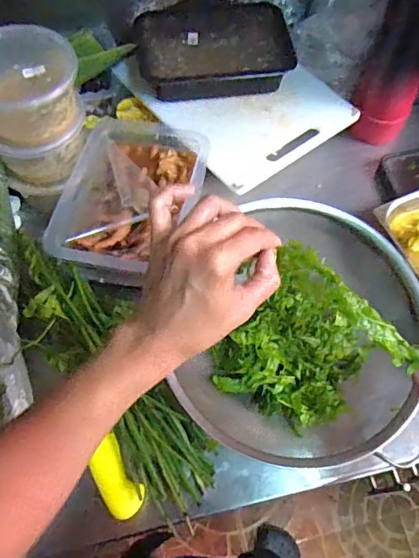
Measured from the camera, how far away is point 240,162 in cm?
59.4

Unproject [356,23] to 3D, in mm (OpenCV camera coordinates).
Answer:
(189, -328, 616)

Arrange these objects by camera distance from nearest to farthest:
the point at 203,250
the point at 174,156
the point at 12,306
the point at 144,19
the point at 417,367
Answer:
the point at 203,250
the point at 417,367
the point at 12,306
the point at 174,156
the point at 144,19

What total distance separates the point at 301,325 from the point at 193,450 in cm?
16.3

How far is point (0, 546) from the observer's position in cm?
29.7

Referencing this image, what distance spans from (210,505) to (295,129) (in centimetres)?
45.5

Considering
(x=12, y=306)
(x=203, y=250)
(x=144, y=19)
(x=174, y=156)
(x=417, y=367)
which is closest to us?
(x=203, y=250)

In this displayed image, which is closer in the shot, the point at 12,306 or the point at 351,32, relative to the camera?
the point at 12,306

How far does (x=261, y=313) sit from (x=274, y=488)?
0.174 m

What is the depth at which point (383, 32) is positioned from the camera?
55.5 centimetres

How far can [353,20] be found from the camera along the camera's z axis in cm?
61.4

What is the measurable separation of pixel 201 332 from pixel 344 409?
23.5 centimetres

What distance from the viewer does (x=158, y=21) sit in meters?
0.635

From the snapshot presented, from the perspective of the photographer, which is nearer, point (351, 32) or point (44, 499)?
point (44, 499)

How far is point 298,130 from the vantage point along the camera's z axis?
619 millimetres

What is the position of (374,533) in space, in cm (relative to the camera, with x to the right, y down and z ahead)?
(40.6, 62.8, 116.0)

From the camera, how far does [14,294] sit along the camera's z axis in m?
0.491

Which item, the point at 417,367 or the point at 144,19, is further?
the point at 144,19

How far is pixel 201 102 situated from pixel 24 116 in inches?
8.57

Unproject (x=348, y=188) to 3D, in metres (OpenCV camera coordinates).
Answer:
(0.188, -0.123, 0.647)

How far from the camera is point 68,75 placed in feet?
1.583

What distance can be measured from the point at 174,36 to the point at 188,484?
0.532 meters

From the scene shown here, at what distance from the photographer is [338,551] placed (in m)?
1.142
